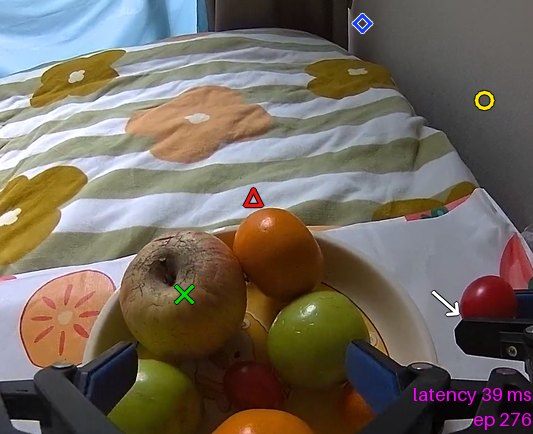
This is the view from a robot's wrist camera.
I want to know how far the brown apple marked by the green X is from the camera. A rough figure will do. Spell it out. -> seven inches
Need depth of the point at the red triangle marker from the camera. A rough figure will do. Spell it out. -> twenty-four inches
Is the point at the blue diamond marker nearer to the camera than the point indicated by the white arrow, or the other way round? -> the point indicated by the white arrow
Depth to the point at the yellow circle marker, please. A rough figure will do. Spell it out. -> thirty inches
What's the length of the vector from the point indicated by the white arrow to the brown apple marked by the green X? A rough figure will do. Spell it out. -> eight inches
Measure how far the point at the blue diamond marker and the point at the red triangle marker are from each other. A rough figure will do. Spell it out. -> thirty-six inches
